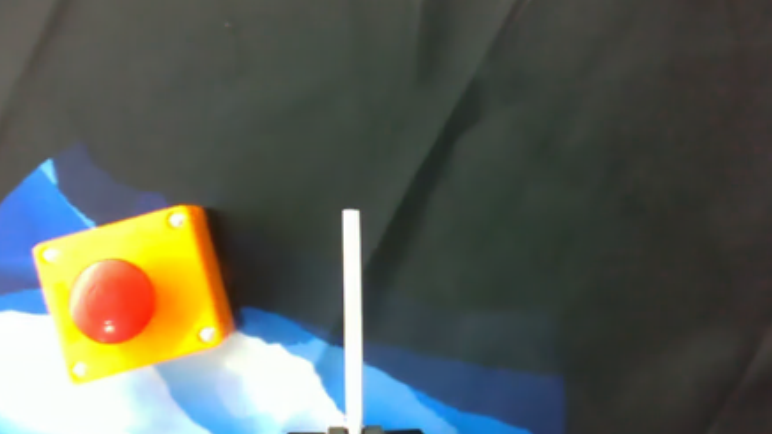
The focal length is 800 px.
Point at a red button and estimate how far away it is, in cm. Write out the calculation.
Pixel: (112, 289)
Edges: (69, 301), (154, 301)
Size in pixels = 154 - 69 = 85 px
Real size: about 3.8 cm
Distance from the camera = focal length * real size / size in pixels = 800 * 3.8 / 85 = 35.8 cm
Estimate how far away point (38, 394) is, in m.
0.454
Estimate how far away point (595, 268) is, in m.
0.443
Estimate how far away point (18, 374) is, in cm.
45.5
